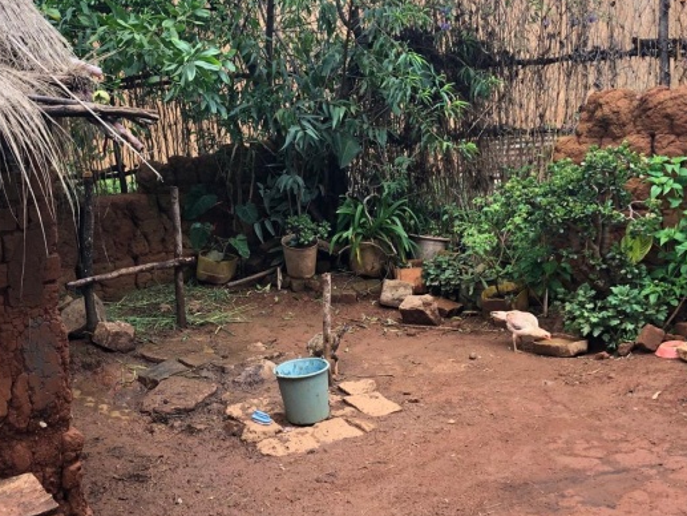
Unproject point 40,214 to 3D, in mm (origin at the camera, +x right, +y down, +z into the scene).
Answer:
(-1317, -189, 3629)

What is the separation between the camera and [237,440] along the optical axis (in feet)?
18.4

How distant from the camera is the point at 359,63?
885 cm

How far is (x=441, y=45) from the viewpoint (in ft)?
31.3

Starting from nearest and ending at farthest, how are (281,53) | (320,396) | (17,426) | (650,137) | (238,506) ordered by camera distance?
(17,426), (238,506), (320,396), (650,137), (281,53)

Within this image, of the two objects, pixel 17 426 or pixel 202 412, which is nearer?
pixel 17 426

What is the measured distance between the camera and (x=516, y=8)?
917cm

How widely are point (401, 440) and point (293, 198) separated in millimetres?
4474

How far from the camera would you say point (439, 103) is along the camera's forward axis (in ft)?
29.7

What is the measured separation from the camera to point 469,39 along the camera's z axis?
9.38m

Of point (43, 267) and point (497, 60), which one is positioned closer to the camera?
point (43, 267)

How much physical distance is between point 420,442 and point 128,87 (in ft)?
13.4

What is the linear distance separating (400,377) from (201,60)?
9.25 feet

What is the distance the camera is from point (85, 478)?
5019 millimetres

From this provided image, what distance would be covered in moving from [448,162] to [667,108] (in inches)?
107

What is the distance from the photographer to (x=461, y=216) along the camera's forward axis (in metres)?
8.92

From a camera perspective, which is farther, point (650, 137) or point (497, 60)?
point (497, 60)

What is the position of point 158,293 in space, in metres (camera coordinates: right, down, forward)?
(-1.93, 0.37, 8.81)

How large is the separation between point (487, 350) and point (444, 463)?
2045 millimetres

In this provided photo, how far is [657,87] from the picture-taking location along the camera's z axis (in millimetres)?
7654

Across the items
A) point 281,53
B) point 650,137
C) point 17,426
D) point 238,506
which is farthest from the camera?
point 281,53

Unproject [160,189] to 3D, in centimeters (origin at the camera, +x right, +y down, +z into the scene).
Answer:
(-198, -74, 914)

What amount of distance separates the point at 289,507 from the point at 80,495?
50.2 inches
